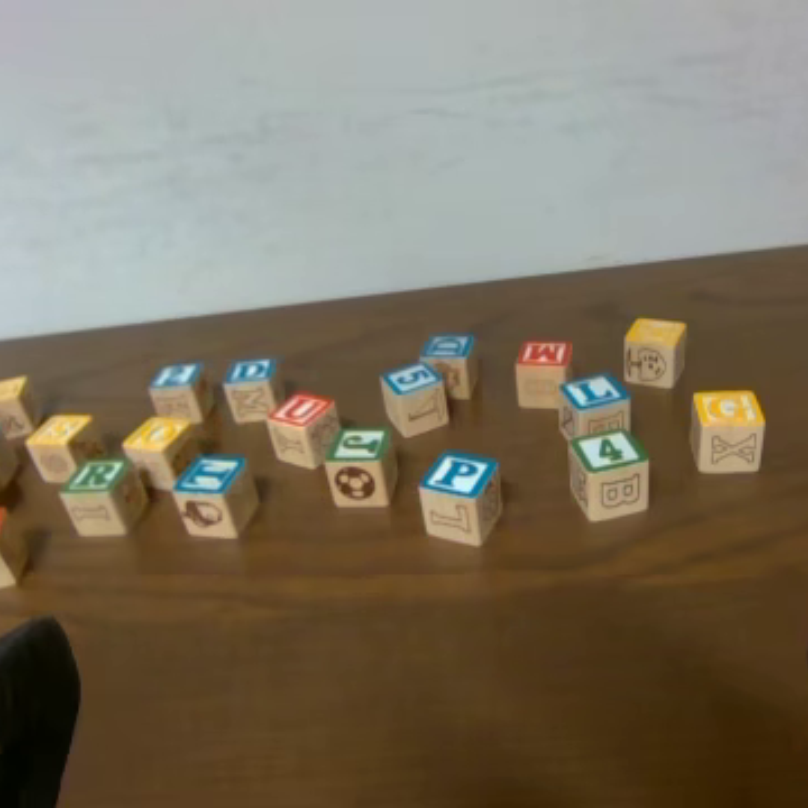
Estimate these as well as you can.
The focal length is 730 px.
The red-faced cube at (306, 416) closer than 8 inches to the fingertips? Yes or no?
=> No
